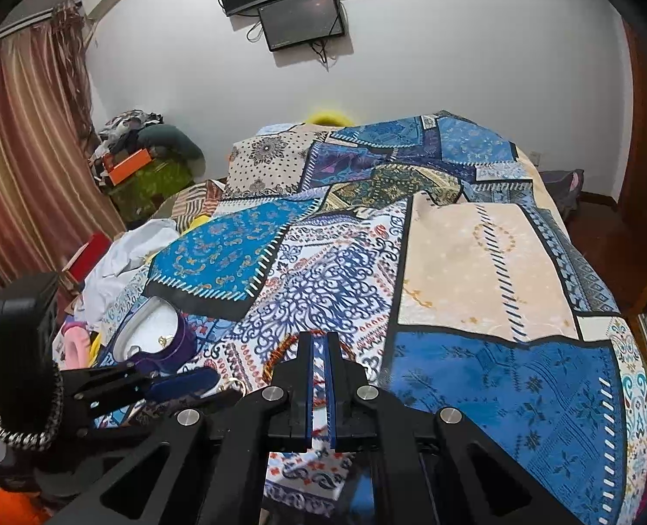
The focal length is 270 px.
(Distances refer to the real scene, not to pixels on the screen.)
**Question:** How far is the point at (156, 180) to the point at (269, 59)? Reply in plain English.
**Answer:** Straight-line distance, the point at (156, 180) to the point at (269, 59): 38.3 in.

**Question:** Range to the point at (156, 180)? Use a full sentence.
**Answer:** The camera sees the point at (156, 180) at a depth of 53.7 in.

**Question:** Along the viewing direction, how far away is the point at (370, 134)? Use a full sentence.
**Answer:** Relative to the camera, the point at (370, 134) sits at a depth of 27.4 in.

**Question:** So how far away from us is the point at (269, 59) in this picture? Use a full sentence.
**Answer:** From where the picture was taken, the point at (269, 59) is about 44.2 in away.

